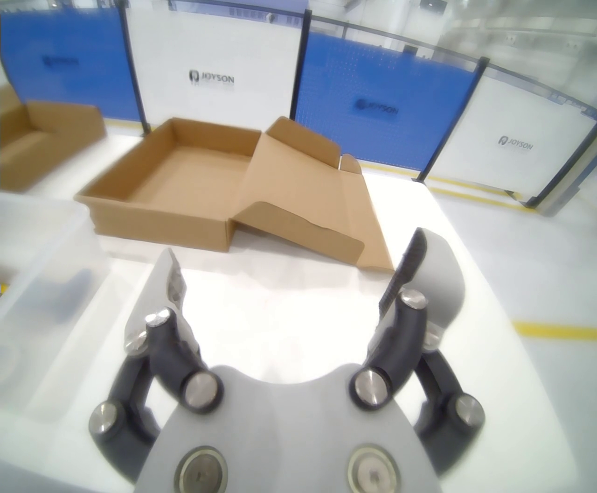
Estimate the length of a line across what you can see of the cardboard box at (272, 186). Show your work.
True size ≈ 49.0 cm
Opposite edges: (111, 168), (369, 198)
Size in pixels = √((369 − 111)² + (198 − 168)²) = 260 px
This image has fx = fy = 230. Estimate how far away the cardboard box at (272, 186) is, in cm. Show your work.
Depth = focal length × true size ÷ size in pixels = 230 × 49.0 ÷ 260 = 43.3 cm
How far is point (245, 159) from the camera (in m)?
0.542
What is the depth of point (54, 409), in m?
0.189
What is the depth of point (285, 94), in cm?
201.6
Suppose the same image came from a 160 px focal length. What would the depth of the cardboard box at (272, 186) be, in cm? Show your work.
Depth = focal length × true size ÷ size in pixels = 160 × 49.0 ÷ 260 = 30.2 cm
